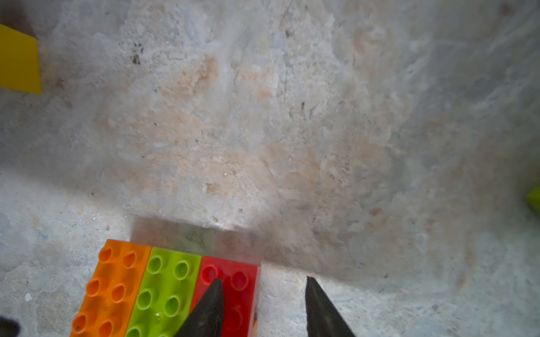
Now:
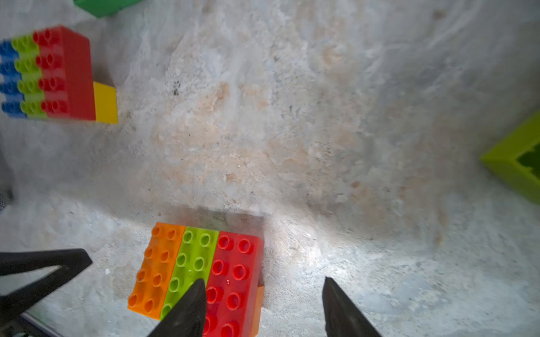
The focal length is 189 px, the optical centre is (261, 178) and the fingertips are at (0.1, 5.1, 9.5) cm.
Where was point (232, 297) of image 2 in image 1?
out of view
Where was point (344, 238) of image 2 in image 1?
[354, 273]
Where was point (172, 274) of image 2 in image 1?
[130, 319]
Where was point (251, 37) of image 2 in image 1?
out of view
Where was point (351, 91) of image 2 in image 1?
[384, 93]
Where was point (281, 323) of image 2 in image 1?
out of view
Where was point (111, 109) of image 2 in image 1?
[30, 72]
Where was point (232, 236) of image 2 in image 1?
[221, 264]
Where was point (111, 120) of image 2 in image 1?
[30, 88]
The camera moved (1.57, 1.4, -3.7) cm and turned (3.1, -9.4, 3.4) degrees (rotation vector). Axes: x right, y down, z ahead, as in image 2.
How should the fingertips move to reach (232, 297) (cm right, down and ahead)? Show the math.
In image 1: out of view, so can't triangulate
Depth by eye ~ 12.2 cm
Right of the camera ~ -1.9 cm
Down from the camera ~ 7.2 cm
Offset = (right, down, depth) - fingertips = (-1.9, 7.2, 12.2) - (0.1, 5.1, 9.5) = (-2.0, 2.1, 2.7) cm
Between the fingers? no
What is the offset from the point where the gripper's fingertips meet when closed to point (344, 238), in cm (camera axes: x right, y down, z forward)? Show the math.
In image 1: (354, 273)
Lens distortion: small
Corrected for the turn = (354, 273) rotated by (-3.1, 9.4, -3.4) degrees = (407, 290)
Disparity in x = 407 - 344 = 63 px
Pixels from centre = 407 - 261 = 146 px
Depth = (focal length * move right - pixels from centre * move ahead) / disparity = (189 * 1.57 - 146 * (-3.7)) / 63 = (296.73 - (-540.2)) / 63 = 836.93 / 63 = 13.3 cm
Right of the camera ~ 5.8 cm
Down from the camera ~ 3.9 cm
Offset = (right, down, depth) - fingertips = (5.8, 3.9, 13.3) - (0.1, 5.1, 9.5) = (5.7, -1.2, 3.8) cm
Between the fingers? no
